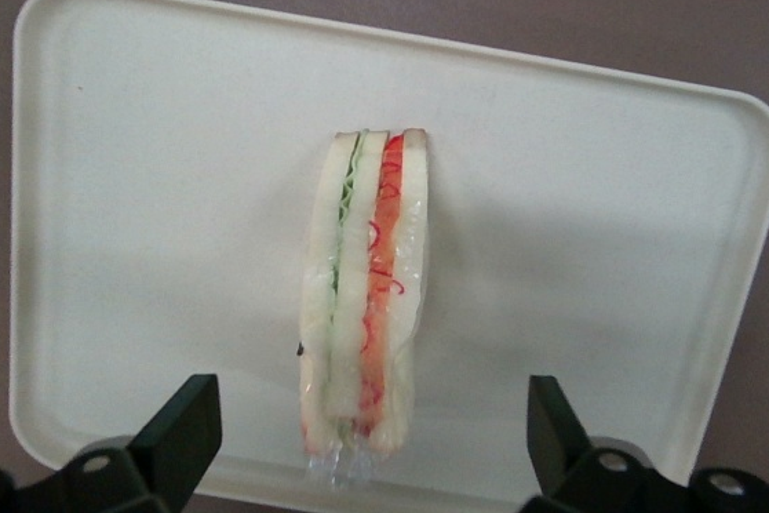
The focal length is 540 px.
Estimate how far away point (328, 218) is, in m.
0.233
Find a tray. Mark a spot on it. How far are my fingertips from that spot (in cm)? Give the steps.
Where the fingertips would meet: pixel (378, 384), depth ≈ 16.3 cm
Tray: pixel (594, 192), depth ≈ 26.7 cm
Ahead = object depth - fingertip depth = 26.7 - 16.3 = 10.4 cm
Right of the fingertips ≈ 10.0 cm
Down from the fingertips ≈ -6.3 cm
Straight-line distance = √(ahead² + right² + down²) = √(10.4² + 10.0² + (-6.3)²) = 15.7 cm
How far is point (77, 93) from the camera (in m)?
0.265
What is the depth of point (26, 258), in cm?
28.1
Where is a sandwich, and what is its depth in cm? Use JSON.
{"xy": [364, 305], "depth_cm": 21.8}
